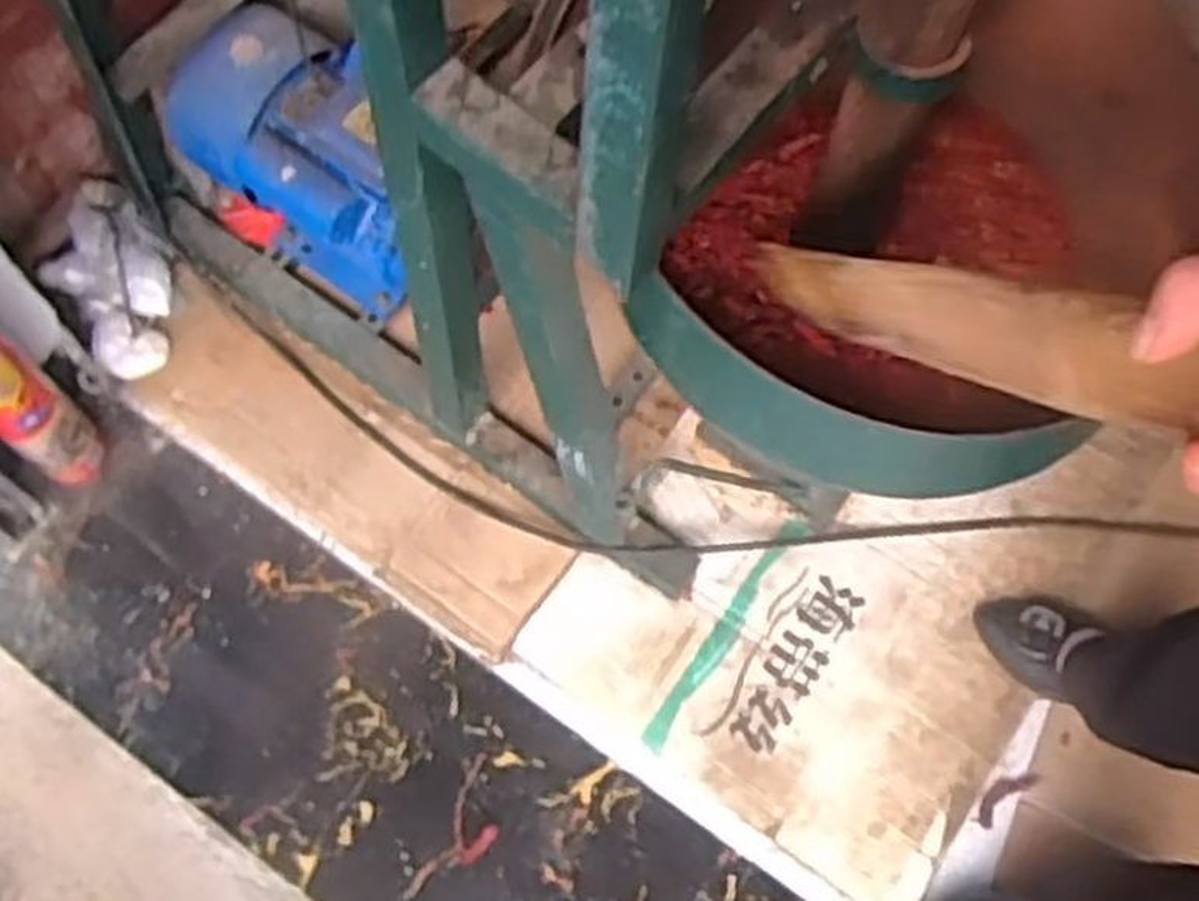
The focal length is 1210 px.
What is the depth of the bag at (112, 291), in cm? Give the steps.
Endpoints: (66, 201), (171, 350)
Actual size ≈ 17.9 cm
Size in pixels = sqrt((171 - 66)^2 + (350 - 201)^2) = 182 px
Distance from the camera = focal length * actual size / size in pixels = 1210 * 17.9 / 182 = 119.0 cm
